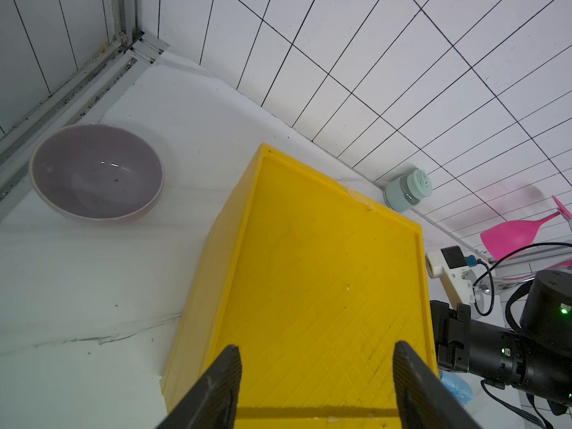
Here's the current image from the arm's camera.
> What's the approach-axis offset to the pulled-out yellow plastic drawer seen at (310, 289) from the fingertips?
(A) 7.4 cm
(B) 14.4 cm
(A) 7.4 cm
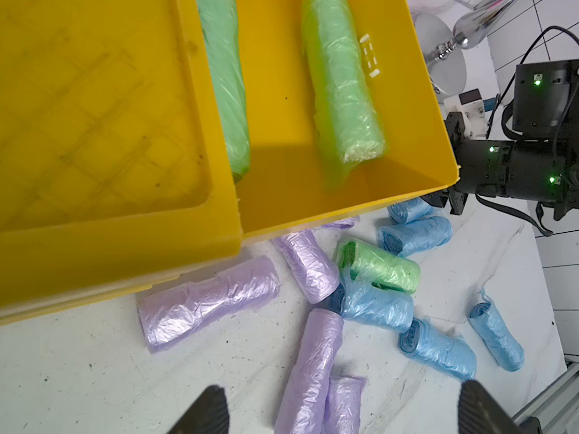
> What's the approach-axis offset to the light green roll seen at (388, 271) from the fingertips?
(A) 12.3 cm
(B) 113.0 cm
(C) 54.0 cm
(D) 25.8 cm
(D) 25.8 cm
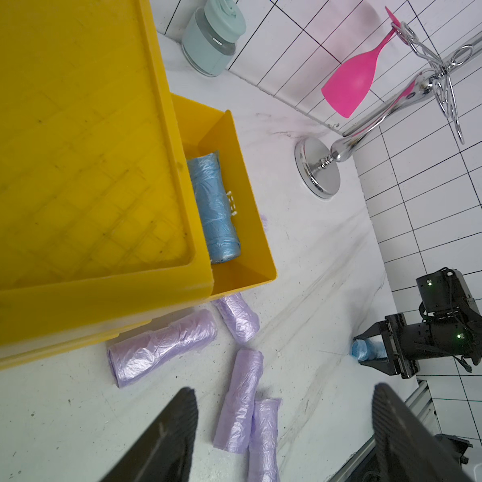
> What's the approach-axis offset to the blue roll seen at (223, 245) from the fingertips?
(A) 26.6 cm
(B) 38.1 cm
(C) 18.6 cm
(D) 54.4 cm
(C) 18.6 cm
